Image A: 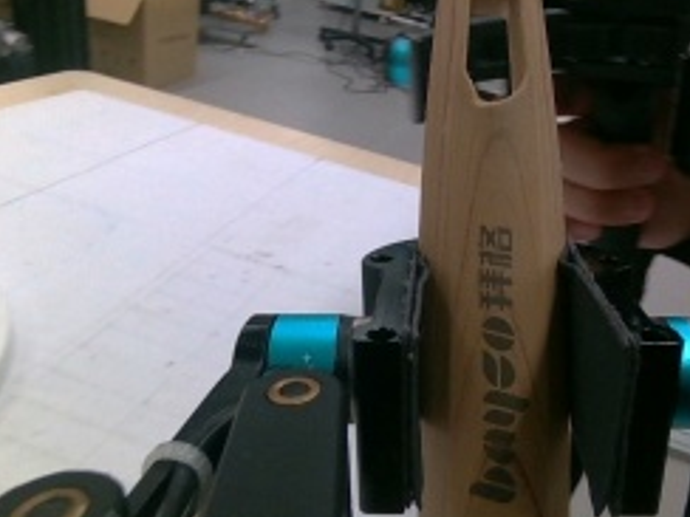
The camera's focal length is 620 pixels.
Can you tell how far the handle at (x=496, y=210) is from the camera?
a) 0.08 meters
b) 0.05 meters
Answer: a
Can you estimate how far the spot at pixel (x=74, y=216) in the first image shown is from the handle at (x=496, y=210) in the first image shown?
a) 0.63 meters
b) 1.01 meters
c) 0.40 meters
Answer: c
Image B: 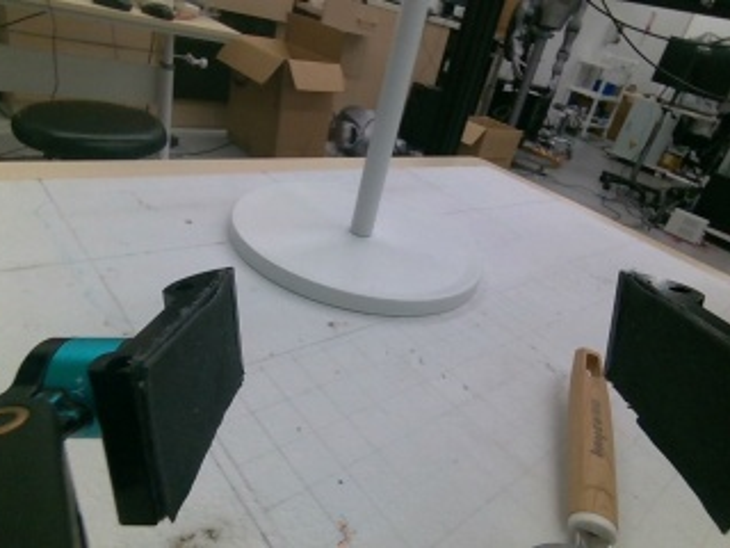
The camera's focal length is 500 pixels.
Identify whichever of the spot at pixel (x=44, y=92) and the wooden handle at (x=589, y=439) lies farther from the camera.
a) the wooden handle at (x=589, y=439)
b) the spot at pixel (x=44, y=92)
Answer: b
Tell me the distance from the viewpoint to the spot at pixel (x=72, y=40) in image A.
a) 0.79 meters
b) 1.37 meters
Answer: b
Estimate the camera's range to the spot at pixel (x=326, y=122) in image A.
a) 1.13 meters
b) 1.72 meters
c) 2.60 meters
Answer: c
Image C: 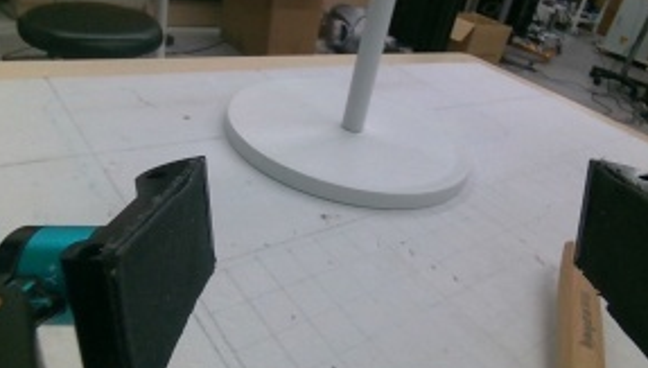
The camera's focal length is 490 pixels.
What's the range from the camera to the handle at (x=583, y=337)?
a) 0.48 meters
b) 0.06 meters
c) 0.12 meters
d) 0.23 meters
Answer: d
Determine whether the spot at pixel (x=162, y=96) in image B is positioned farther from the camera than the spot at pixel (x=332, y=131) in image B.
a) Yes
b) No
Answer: b
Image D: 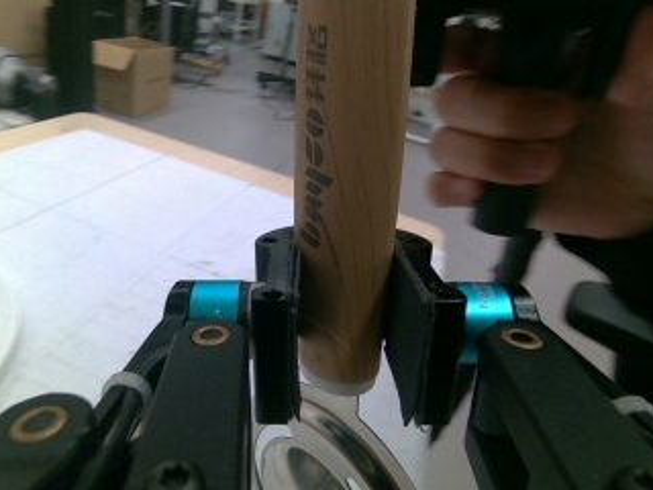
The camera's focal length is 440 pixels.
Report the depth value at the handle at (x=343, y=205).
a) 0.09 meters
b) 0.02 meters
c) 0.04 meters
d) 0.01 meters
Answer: a
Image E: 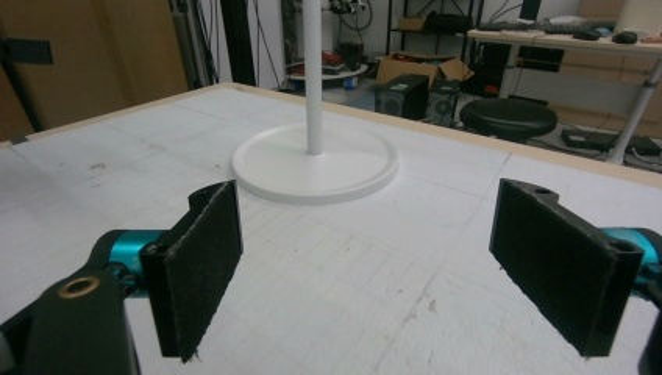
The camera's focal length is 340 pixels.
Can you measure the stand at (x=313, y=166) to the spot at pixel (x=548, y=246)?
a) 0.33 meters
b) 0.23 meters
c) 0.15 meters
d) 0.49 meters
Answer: a
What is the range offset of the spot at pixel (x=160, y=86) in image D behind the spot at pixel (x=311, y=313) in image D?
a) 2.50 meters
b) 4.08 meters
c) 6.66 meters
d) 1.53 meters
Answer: a
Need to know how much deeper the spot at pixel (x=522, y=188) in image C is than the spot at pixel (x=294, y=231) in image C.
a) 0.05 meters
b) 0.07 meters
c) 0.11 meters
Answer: c
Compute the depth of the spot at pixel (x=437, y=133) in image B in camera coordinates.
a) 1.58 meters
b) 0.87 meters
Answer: a
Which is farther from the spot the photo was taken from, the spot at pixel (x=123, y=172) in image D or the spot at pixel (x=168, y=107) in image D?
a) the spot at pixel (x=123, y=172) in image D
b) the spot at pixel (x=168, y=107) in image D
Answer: b
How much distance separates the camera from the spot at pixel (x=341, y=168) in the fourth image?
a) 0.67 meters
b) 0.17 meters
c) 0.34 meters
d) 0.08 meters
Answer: d
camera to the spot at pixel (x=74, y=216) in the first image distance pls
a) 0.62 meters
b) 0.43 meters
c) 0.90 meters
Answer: b
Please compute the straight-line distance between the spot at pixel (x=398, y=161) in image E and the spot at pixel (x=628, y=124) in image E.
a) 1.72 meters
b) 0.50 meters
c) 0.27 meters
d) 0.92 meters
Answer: a
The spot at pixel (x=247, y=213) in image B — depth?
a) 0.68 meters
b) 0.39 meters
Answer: b
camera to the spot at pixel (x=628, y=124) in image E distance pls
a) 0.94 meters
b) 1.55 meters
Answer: b
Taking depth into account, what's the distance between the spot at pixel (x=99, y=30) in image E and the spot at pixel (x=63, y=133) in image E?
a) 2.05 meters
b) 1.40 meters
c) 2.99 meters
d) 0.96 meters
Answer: b
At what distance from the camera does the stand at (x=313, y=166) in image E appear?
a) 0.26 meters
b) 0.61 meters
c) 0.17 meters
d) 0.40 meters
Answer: d
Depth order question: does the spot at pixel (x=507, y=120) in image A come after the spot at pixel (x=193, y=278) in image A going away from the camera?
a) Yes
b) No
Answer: b
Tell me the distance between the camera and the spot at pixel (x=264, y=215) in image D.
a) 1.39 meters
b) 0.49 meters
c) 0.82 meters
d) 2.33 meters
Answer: b
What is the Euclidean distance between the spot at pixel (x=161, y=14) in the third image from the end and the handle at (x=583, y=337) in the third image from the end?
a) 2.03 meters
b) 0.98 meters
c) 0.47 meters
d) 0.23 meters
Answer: a
